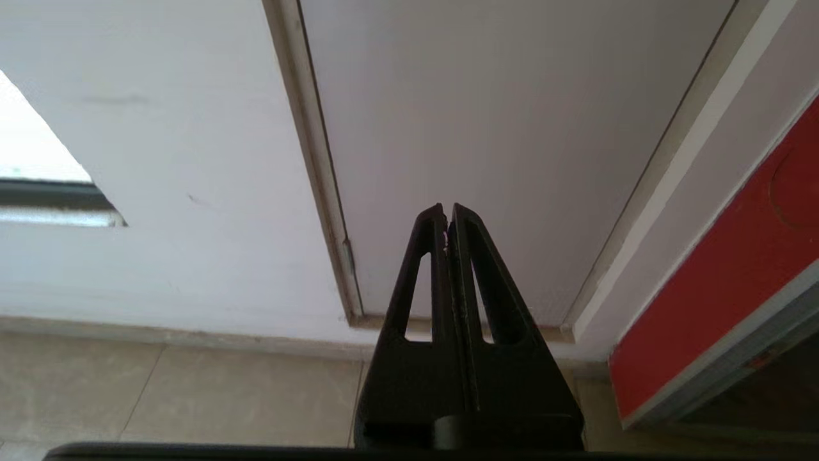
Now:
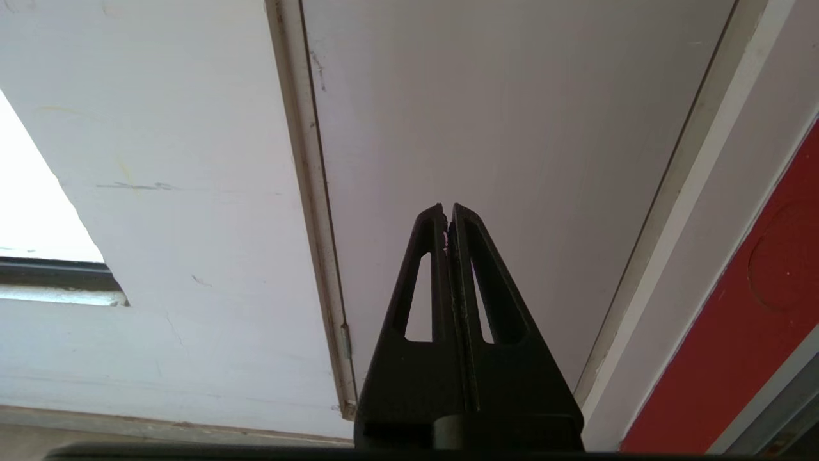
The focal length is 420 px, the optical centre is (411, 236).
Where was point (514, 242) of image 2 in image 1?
[522, 155]
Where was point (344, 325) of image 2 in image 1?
[346, 241]
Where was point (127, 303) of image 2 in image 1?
[124, 223]
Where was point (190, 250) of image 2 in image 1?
[180, 169]
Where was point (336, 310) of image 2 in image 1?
[337, 226]
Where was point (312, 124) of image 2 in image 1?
[297, 23]
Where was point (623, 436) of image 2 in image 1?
[618, 340]
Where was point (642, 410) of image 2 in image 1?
[639, 318]
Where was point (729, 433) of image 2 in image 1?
[724, 343]
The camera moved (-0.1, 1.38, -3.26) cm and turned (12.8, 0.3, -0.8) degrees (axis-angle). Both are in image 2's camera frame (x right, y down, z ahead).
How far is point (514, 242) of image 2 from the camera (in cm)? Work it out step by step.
Same point in image 1: (522, 155)
Lens distortion: small
With the camera's turn undone = (522, 155) rotated by (-12.8, -0.3, 0.8) degrees = (518, 251)
Disparity in y = 251 - 242 = 9 px, too small to triangulate
Depth by eye ≈ 70.7 cm
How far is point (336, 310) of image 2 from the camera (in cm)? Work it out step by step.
Same point in image 1: (337, 226)
Lens distortion: small
With the camera's turn undone = (337, 226) rotated by (-12.8, -0.3, 0.8) degrees = (333, 320)
Disparity in y = 320 - 310 = 10 px
Pixels from centre = 320 - 236 = 84 px
Depth = (focal length × move down - pixels from centre × move ahead) / disparity = (420 × 1.38 - 84 × (-3.26)) / 10 = (579.6 - (-273.84)) / 10 = 853.44 / 10 = 85.3 cm
